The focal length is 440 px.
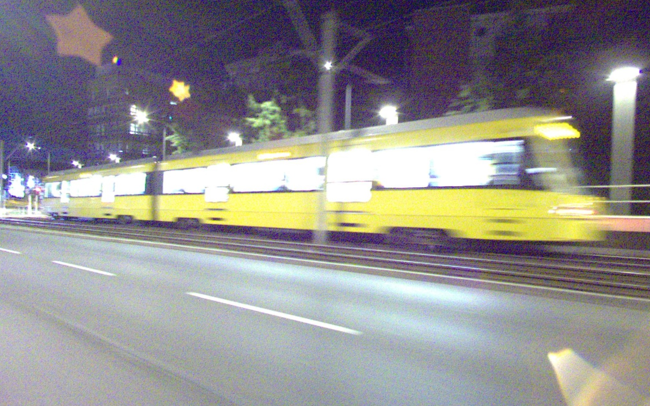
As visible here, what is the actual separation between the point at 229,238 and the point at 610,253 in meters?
13.1

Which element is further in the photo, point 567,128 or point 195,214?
point 195,214

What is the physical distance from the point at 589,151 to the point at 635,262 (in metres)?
2.93

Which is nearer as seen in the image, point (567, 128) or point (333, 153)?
point (567, 128)

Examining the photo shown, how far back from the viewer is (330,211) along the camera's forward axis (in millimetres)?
14475

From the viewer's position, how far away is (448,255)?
1231 cm

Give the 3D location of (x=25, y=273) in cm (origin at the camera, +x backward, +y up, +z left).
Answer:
(-905, -145, 629)

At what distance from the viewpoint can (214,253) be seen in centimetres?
1157

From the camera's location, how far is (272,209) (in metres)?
16.4

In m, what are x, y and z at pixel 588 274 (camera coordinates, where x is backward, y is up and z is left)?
(-8.37, -1.31, -4.99)

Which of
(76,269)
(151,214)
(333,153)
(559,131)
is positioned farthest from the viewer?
(151,214)

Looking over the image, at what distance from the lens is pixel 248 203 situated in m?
17.3

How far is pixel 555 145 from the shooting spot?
1025cm

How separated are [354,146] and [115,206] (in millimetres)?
17495

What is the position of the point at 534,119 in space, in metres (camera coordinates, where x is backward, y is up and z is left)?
(-10.54, 1.96, -5.04)

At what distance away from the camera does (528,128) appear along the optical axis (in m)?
10.6

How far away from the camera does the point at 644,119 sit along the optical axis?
89.7ft

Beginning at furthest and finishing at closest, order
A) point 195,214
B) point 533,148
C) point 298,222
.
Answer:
point 195,214 > point 298,222 > point 533,148

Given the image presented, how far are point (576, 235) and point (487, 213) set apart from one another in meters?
2.00

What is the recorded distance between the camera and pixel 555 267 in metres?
10.2

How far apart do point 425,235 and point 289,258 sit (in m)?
4.09

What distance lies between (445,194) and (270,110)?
86.8ft

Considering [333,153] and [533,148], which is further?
[333,153]
